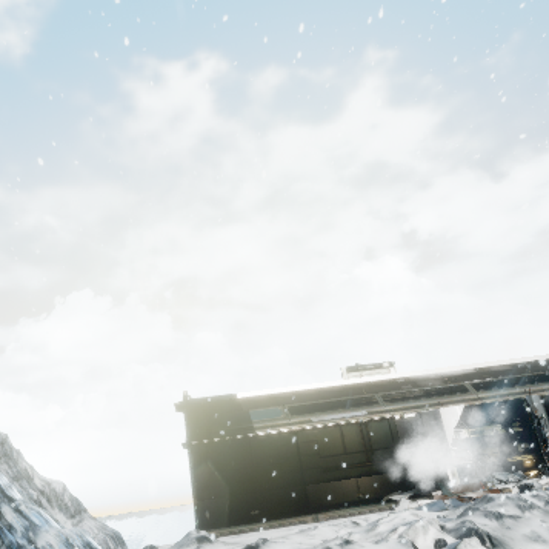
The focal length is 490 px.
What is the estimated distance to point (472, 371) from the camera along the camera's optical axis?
72.1 feet

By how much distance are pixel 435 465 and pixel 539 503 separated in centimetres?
390

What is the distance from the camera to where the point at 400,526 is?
40.3 feet

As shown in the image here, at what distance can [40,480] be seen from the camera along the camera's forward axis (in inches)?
428

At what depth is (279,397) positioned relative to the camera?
65.4ft

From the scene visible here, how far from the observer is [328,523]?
14.9 meters

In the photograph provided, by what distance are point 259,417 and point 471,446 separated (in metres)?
14.3

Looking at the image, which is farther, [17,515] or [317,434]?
[317,434]

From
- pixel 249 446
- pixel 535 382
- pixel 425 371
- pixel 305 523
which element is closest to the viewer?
pixel 305 523

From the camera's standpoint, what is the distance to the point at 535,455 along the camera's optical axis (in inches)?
1014

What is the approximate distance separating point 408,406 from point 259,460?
5.95 m

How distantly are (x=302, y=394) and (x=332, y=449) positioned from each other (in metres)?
3.46

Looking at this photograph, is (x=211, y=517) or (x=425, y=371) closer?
(x=211, y=517)

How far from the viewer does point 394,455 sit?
1732cm

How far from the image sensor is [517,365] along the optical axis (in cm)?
2249

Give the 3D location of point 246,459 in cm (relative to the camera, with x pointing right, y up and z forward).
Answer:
(-103, -634, 1635)

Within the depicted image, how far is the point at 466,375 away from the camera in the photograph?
21.6 meters

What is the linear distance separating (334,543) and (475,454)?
1793 centimetres

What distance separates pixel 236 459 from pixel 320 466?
9.45ft

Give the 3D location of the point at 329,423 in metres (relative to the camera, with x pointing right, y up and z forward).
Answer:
(1.81, -5.33, 17.31)

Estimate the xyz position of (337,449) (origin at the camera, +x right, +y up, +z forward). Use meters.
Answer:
(2.04, -6.14, 17.03)

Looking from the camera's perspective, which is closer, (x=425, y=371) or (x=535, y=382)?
(x=425, y=371)

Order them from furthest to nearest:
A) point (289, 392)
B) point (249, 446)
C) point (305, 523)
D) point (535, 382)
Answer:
point (535, 382) → point (289, 392) → point (249, 446) → point (305, 523)
